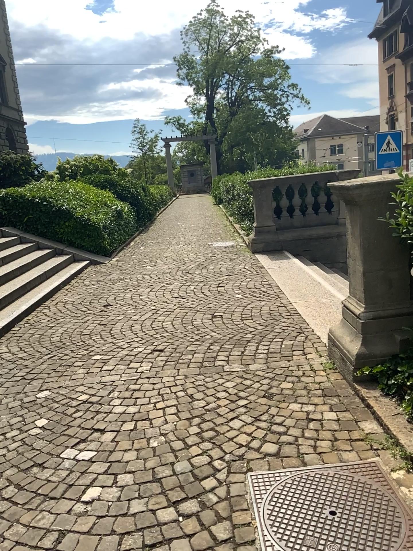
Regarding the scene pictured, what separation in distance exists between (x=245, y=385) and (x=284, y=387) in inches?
11.2

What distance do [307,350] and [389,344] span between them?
33.9 inches

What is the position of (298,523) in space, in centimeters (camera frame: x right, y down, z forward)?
(41, 111, 201)

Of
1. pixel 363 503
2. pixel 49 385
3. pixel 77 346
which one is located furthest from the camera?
pixel 77 346

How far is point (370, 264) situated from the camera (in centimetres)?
320

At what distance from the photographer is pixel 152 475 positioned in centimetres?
242

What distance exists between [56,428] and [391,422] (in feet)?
6.87

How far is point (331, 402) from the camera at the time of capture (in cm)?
302

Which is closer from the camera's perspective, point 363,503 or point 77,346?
point 363,503

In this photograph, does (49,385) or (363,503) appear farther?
(49,385)

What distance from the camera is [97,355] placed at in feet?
14.1

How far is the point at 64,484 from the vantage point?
2422mm

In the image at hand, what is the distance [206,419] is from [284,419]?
1.61 ft

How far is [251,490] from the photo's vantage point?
2188 mm

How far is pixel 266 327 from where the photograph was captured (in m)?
4.57

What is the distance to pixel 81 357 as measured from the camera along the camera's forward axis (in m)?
4.29

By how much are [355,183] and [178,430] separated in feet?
6.55

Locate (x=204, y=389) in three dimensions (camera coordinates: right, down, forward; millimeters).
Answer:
(-9, 882, 3365)

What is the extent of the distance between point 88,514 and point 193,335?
2407 millimetres

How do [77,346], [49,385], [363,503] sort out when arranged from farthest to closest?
1. [77,346]
2. [49,385]
3. [363,503]

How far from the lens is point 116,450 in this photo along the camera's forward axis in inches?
106

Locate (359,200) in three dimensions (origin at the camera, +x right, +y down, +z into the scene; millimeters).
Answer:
(1047, -472, 3119)
